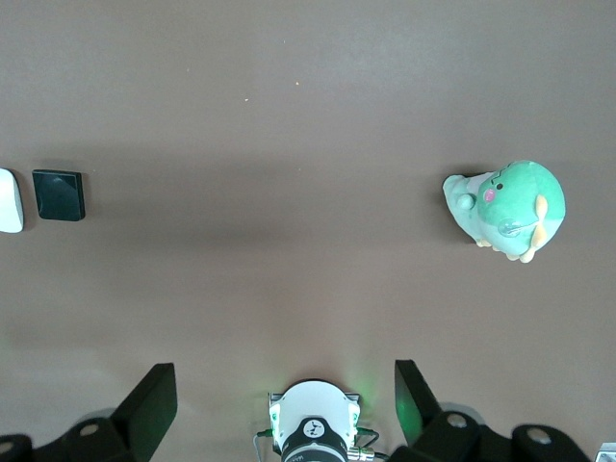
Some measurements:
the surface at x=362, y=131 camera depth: 0.60 m
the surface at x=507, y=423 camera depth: 0.80 m
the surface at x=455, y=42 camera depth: 0.56 m
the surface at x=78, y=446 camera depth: 0.10 m
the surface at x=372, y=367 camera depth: 0.75 m
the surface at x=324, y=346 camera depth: 0.73 m
